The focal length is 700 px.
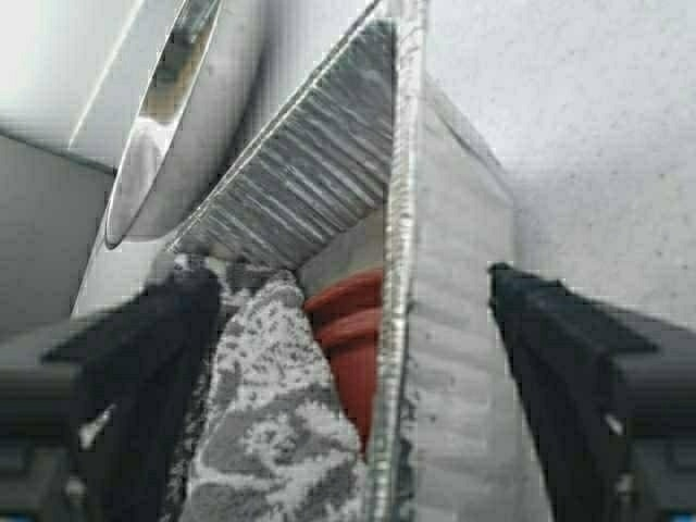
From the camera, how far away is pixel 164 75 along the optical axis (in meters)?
0.58
